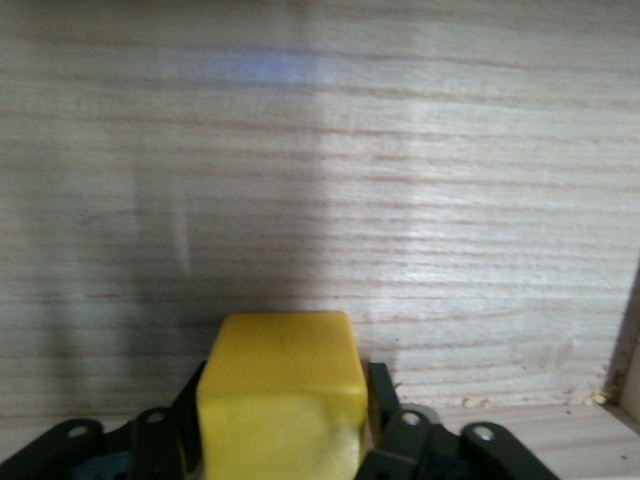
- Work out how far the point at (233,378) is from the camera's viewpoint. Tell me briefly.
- The distance between the lens and the point at (233,378) is 114 millimetres.
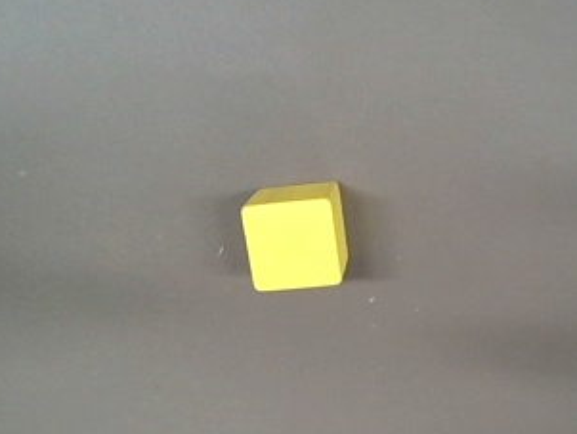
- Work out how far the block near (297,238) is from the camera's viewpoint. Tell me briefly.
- The distance between the lens and the block near (297,238) is 406 millimetres.
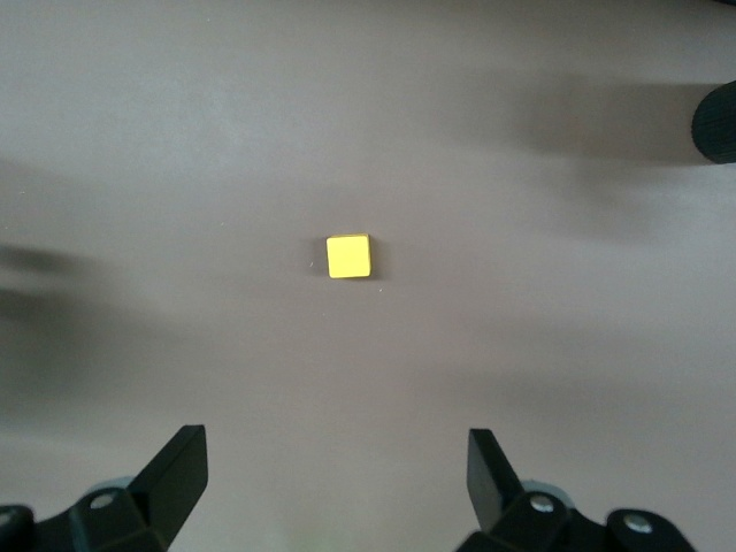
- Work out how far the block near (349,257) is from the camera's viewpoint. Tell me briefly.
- The distance between the lens and the block near (349,257) is 545 millimetres.
